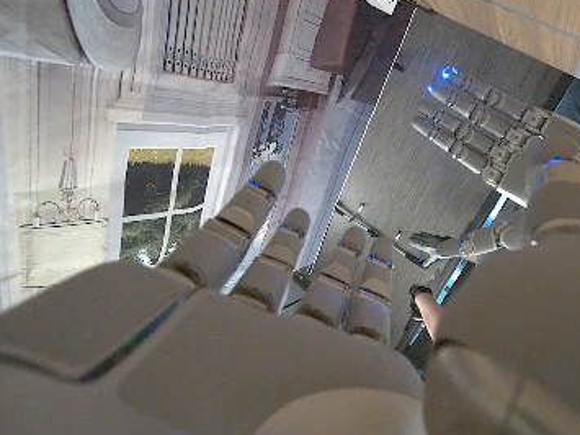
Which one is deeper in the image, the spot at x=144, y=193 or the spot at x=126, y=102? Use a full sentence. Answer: Seen from the camera, of the spot at x=126, y=102 and the spot at x=144, y=193 the further one is the spot at x=144, y=193.
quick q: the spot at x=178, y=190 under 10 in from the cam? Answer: no
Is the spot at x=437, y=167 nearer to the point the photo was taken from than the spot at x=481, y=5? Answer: no
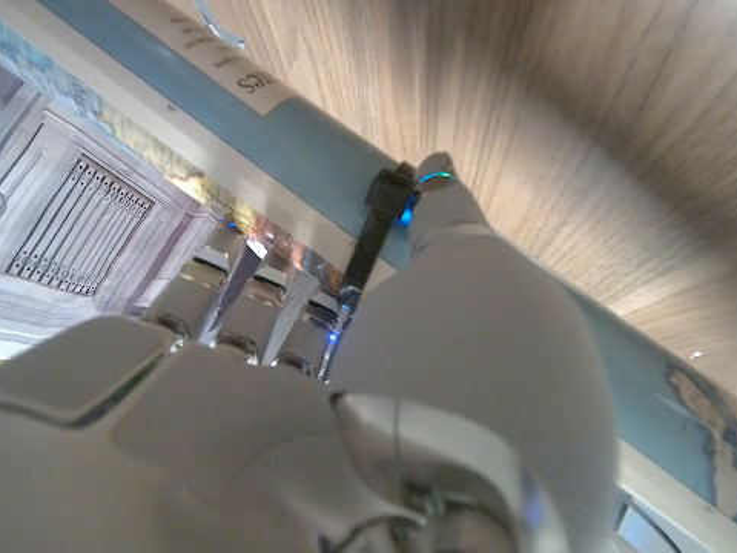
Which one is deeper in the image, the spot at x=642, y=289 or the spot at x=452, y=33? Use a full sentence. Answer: Seen from the camera, of the spot at x=452, y=33 and the spot at x=642, y=289 the further one is the spot at x=642, y=289.
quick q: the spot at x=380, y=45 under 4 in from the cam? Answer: no
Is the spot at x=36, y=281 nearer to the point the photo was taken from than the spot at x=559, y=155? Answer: no
